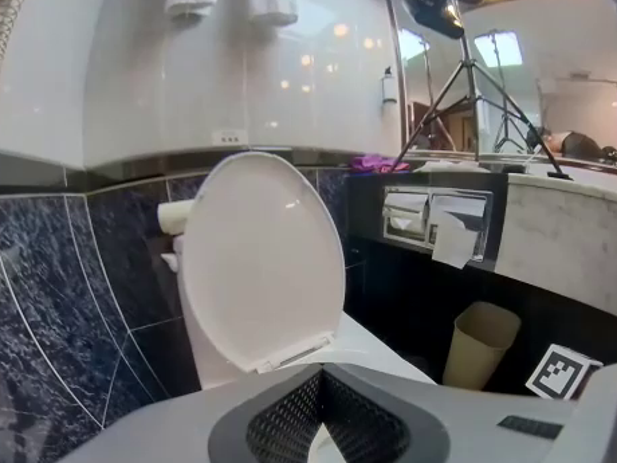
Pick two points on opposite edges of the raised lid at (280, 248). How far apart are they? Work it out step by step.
Actual size ≈ 34.4 cm
Endpoints: (186, 292), (333, 225)
Size in the image = sqrt((333 - 186)^2 + (292 - 225)^2) = 162 px
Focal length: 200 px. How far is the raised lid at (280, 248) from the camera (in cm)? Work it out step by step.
Distance = focal length * actual size / size in the image = 200 * 34.4 / 162 = 42.5 cm
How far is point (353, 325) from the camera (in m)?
0.557
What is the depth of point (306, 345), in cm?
44.4
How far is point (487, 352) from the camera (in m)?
0.496
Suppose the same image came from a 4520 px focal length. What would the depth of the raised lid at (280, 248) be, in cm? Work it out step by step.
Distance = focal length * actual size / size in the image = 4520 * 34.4 / 162 = 959.8 cm
